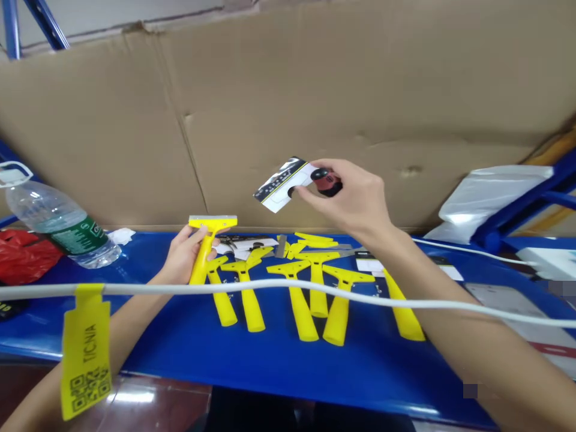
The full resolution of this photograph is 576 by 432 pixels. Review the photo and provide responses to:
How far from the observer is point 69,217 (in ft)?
0.931

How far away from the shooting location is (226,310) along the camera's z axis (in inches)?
12.80

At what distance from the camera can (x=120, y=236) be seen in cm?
46.8

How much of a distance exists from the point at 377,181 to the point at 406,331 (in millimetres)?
309

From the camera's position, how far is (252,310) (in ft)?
1.096

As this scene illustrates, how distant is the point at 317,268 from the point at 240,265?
0.171 meters

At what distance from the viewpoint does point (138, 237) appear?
0.520 m

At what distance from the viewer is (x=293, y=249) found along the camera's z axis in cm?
51.3

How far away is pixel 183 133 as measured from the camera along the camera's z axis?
13.21 inches

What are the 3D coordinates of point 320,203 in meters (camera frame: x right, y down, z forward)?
(0.041, -0.023, 0.286)

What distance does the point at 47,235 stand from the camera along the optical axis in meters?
0.272

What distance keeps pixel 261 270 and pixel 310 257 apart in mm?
124

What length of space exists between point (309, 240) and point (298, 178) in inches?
11.56

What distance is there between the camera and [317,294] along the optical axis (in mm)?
389

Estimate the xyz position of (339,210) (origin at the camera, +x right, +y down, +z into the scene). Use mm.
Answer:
(64, -10, 278)

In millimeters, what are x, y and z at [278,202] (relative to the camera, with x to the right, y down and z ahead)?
(-18, -29, 325)
